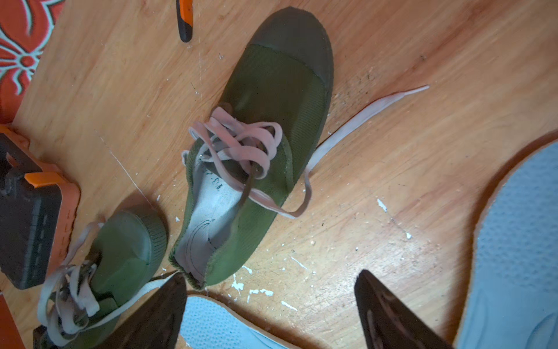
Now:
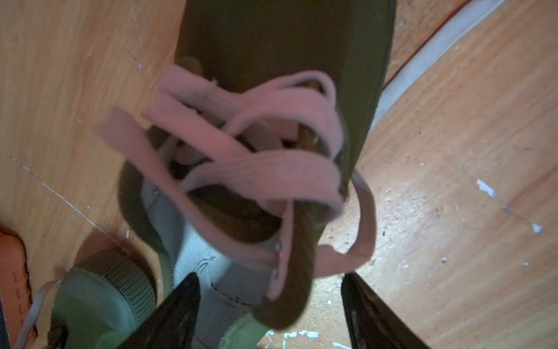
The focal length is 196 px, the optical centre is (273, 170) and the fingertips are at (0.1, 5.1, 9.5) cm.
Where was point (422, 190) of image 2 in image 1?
[347, 199]
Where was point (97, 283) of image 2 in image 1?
[135, 221]
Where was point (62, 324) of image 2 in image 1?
[99, 251]
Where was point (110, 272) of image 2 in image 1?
[144, 217]
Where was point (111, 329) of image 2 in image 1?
[136, 256]
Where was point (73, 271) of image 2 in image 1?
[120, 212]
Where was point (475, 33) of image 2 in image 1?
[380, 116]
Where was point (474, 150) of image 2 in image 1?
[376, 181]
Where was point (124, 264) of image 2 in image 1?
[153, 215]
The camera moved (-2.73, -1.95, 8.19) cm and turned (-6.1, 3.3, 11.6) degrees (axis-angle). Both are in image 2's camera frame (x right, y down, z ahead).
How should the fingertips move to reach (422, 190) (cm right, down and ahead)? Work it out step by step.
In image 1: (347, 199)
Lens distortion: small
With the camera's turn undone = (347, 199) rotated by (6.1, -3.3, -11.6) degrees = (336, 164)
Disparity in x = 336 - 422 = -86 px
Pixels from centre = 336 - 273 = 63 px
Depth = (focal length · move right - pixels from centre · move ahead) / disparity = (196 · (-2.73) - 63 · 8.19) / (-86) = (-535.08 - 515.97) / (-86) = -1051.05 / (-86) = 12.2 cm
Right of the camera = (x - centre x) · depth / focal length = (422 - 273) · 12.2 / 196 = 9.3 cm
Down from the camera = (y - centre y) · depth / focal length = (190 - 170) · 12.2 / 196 = 1.2 cm
From the fingertips = (right, down, depth) - fingertips = (9.3, 1.2, 12.2) - (0.1, 5.1, 9.5) = (9.2, -3.9, 2.7) cm
Is that point where the fingertips would close? no
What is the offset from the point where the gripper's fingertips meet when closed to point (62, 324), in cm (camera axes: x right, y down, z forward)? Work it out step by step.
In image 1: (99, 251)
Lens distortion: small
With the camera's turn undone = (99, 251) rotated by (6.1, -3.3, -11.6) degrees = (105, 265)
Disparity in y = 265 - 324 = -59 px
Pixels from centre = 265 - 170 = 95 px
Depth = (focal length · move down - pixels from centre · move ahead) / disparity = (196 · (-1.95) - 95 · 8.19) / (-59) = (-382.2 - 778.05) / (-59) = -1160.25 / (-59) = 19.7 cm
Right of the camera ≈ -21.2 cm
Down from the camera ≈ 14.5 cm
From the fingertips = (right, down, depth) - fingertips = (-21.2, 14.5, 19.7) - (0.1, 5.1, 9.5) = (-21.3, 9.4, 10.2) cm
Is that point where the fingertips would close? no
